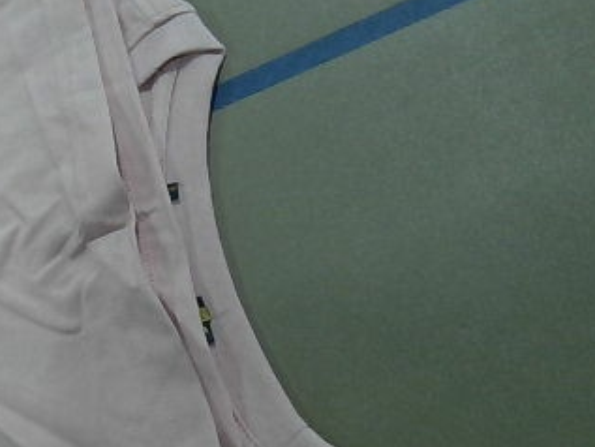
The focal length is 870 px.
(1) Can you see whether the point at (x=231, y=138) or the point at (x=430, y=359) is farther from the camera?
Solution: the point at (x=231, y=138)
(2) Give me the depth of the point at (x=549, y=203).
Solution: 0.27 m, roughly.
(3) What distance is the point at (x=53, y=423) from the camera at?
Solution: 0.28 m from the camera.
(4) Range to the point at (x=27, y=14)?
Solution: The camera is 0.36 m from the point at (x=27, y=14).
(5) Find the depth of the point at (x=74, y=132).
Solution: About 0.32 m.
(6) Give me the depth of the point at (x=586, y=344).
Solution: It's 0.26 m away.
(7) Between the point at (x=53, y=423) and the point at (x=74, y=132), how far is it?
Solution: Somewhere around 0.11 m.
